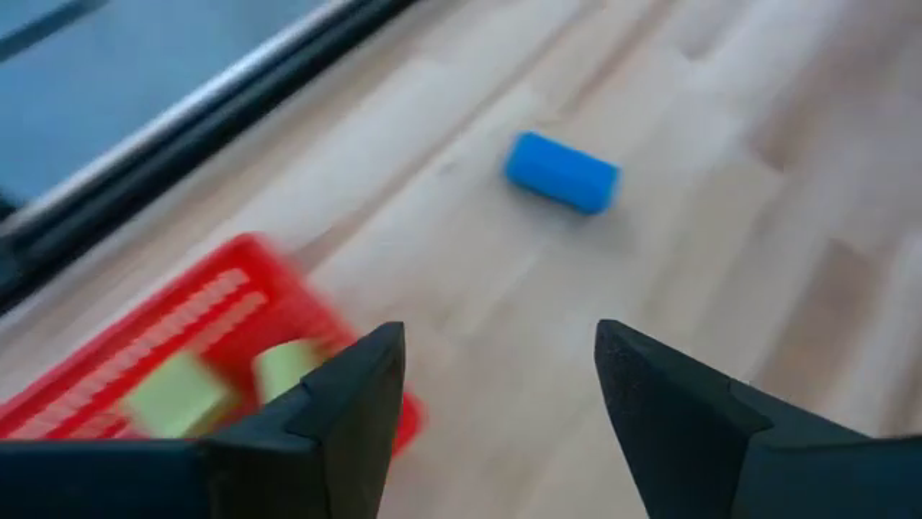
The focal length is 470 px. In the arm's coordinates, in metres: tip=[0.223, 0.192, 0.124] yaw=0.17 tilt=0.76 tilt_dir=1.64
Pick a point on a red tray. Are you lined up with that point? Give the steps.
Red tray: at (238, 307)
Where the gripper would land, going straight down: (458, 409)
Offset right in the picture ≈ -0.109 m
Offset up in the picture ≈ 0.044 m
Picture right, in the arm's axes = (cos(yaw), sin(yaw)) = (cos(0.17), sin(0.17)) = (0.986, 0.169)
Picture up, in the arm's axes = (-sin(yaw), cos(yaw)) = (-0.169, 0.986)
Move = offset right · picture right + offset up · picture up = -0.109 · (0.986, 0.169) + 0.044 · (-0.169, 0.986) = (-0.115, 0.025) m
New position = tip + move = (0.223, 0.192) + (-0.115, 0.025) = (0.108, 0.217) m
Length of the move = √((-0.115)² + 0.025²) = 0.118 m
Lined up (within 0.02 m)? 0.118 ≥ 0.02, so no
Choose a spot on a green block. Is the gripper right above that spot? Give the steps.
Green block: at (177, 404)
Where the gripper would land, going straight down: (458, 409)
Offset right in the picture ≈ -0.122 m
Offset up in the picture ≈ -0.003 m
Picture right, in the arm's axes = (cos(yaw), sin(yaw)) = (cos(0.17), sin(0.17)) = (0.986, 0.169)
Picture up, in the arm's axes = (-sin(yaw), cos(yaw)) = (-0.169, 0.986)
Move = offset right · picture right + offset up · picture up = -0.122 · (0.986, 0.169) + (-0.003) · (-0.169, 0.986) = (-0.120, -0.024) m
New position = tip + move = (0.223, 0.192) + (-0.120, -0.024) = (0.103, 0.168) m
Length of the move = √((-0.120)² + (-0.024)²) = 0.122 m
Lined up (within 0.02 m)? 0.122 ≥ 0.02, so no
